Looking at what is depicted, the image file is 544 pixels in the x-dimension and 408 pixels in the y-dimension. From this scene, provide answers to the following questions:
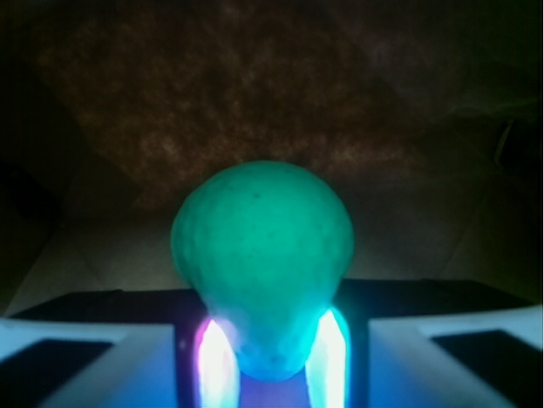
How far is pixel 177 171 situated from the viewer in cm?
9.0

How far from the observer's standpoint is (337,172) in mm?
86

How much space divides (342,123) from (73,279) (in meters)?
0.089

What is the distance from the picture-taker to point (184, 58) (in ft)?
0.226

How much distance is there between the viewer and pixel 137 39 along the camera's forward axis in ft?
0.210

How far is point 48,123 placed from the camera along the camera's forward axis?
0.074 m

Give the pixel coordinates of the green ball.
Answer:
(263, 247)

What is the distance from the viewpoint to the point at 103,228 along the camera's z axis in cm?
9.0

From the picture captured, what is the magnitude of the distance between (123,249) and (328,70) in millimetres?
76

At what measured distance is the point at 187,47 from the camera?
2.63 inches

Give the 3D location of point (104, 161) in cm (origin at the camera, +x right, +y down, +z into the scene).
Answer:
(-4.9, -1.5, 8.7)

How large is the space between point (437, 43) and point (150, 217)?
9.0 centimetres

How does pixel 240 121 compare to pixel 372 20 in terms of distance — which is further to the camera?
pixel 240 121

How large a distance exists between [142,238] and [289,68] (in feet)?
0.211

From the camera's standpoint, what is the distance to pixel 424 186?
0.265 feet

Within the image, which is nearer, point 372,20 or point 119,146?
point 372,20

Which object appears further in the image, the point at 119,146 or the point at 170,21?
the point at 119,146

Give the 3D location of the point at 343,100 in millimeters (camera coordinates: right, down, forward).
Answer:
(22, -27, 70)
